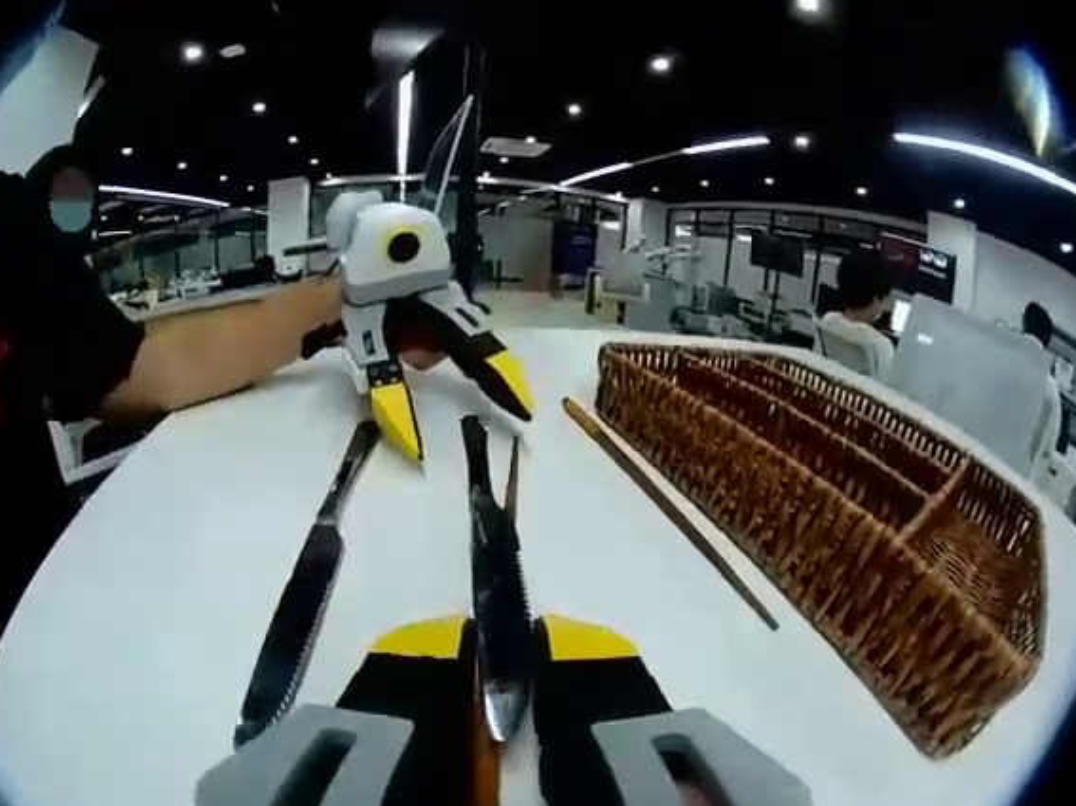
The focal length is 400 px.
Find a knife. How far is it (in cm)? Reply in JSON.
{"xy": [501, 604], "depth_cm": 13.8}
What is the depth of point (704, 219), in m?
4.937
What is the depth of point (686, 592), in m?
0.146
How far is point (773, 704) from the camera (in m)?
0.092
